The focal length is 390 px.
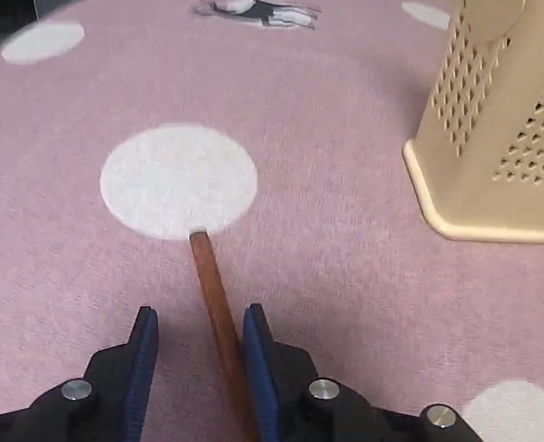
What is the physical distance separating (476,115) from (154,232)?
0.135m

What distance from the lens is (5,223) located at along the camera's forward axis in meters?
0.142

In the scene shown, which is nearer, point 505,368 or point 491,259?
point 505,368

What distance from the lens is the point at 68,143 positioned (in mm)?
177

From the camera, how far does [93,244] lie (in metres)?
0.143

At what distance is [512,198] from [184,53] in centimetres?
21.3

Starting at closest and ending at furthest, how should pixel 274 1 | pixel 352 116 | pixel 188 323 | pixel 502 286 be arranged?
pixel 188 323
pixel 502 286
pixel 352 116
pixel 274 1

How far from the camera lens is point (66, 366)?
11.2 cm

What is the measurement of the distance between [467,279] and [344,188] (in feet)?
0.230

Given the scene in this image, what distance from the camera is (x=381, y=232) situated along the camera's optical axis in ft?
0.541

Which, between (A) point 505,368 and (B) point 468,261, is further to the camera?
(B) point 468,261

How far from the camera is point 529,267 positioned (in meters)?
0.164

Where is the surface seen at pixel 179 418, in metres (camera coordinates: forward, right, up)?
(0.109, -0.026, -0.062)

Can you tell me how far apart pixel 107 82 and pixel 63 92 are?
28 millimetres

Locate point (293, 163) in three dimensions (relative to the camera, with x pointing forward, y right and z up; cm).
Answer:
(18.4, 1.1, 2.7)

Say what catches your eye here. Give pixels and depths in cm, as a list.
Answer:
- brown chopstick (210,293): 13.6 cm

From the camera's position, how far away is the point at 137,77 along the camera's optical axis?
0.219 m

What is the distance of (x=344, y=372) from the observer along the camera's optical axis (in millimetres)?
125
